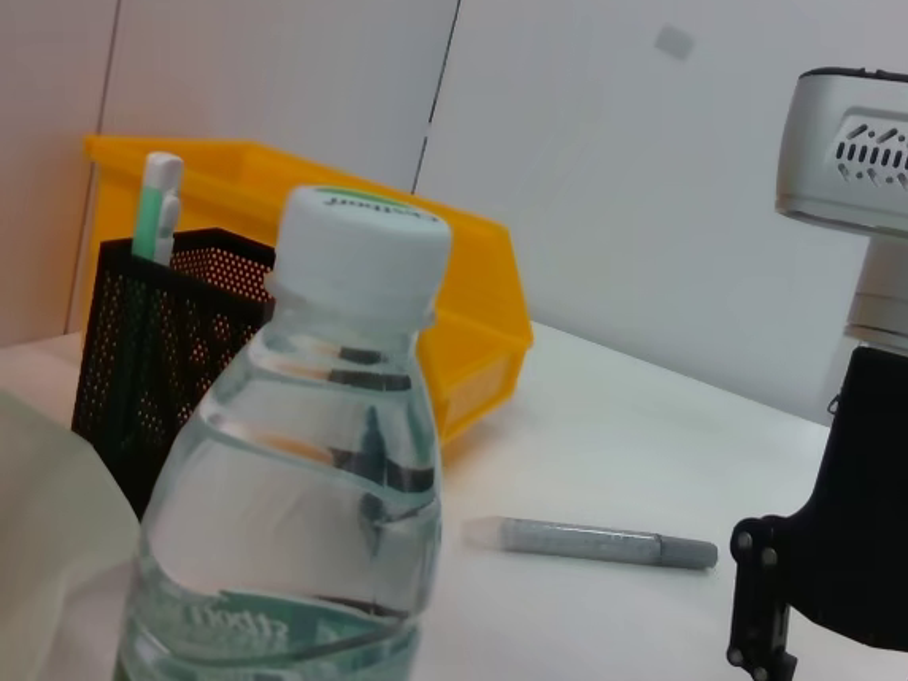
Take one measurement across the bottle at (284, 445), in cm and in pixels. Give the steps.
Actual size ≈ 4.9 cm
Opposite edges: (185, 426), (440, 476)
Size in pixels = sqrt((440 - 185)^2 + (476 - 426)^2) = 260 px
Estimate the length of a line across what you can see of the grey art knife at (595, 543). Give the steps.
Actual size ≈ 12.6 cm
Opposite edges: (464, 530), (716, 555)
Size in pixels = sqrt((716 - 464)^2 + (555 - 530)^2) = 253 px
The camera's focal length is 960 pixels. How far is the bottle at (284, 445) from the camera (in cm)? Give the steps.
Depth = focal length * actual size / size in pixels = 960 * 4.9 / 260 = 18.1 cm
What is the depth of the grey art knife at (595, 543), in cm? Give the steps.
Depth = focal length * actual size / size in pixels = 960 * 12.6 / 253 = 47.8 cm
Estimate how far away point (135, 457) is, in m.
0.369
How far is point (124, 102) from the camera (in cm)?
52.9
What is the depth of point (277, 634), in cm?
16.9
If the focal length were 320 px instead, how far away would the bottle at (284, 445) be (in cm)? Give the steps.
Depth = focal length * actual size / size in pixels = 320 * 4.9 / 260 = 6.0 cm
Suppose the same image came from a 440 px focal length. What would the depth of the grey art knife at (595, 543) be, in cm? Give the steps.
Depth = focal length * actual size / size in pixels = 440 * 12.6 / 253 = 21.9 cm
